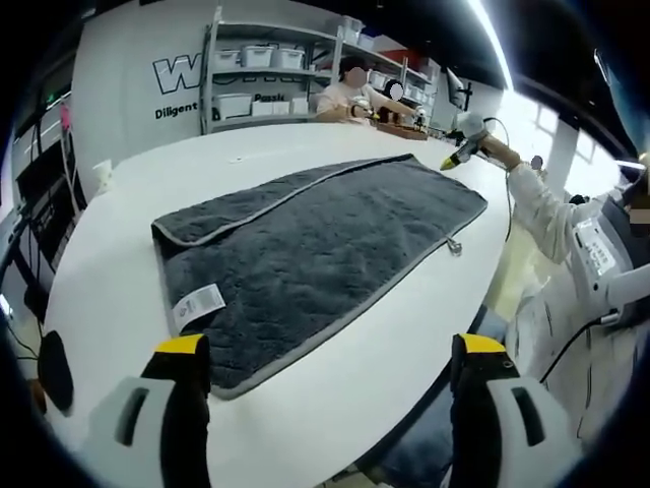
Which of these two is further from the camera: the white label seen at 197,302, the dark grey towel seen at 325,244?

The dark grey towel

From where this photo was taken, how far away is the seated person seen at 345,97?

136.4 centimeters

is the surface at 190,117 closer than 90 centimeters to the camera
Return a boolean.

False

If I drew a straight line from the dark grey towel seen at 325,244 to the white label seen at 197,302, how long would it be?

15.6 centimeters

